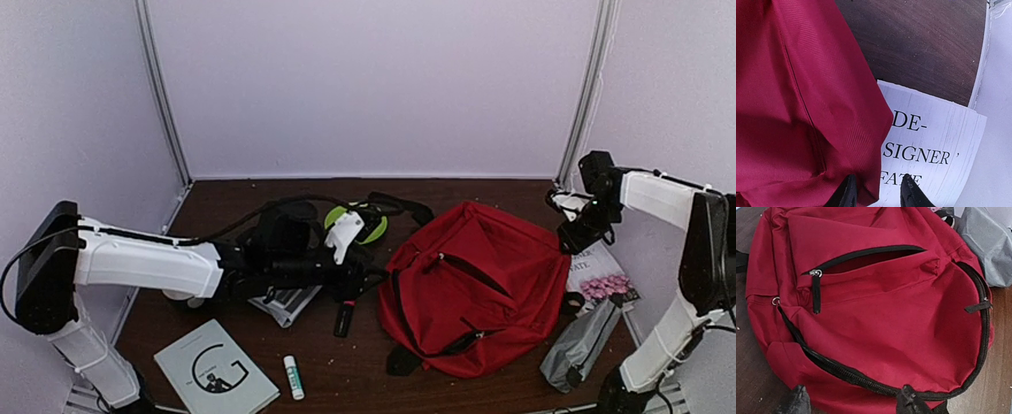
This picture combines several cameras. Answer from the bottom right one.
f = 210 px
Measured from the fingertips, the student bag at (877, 310) is 20.5 centimetres away.
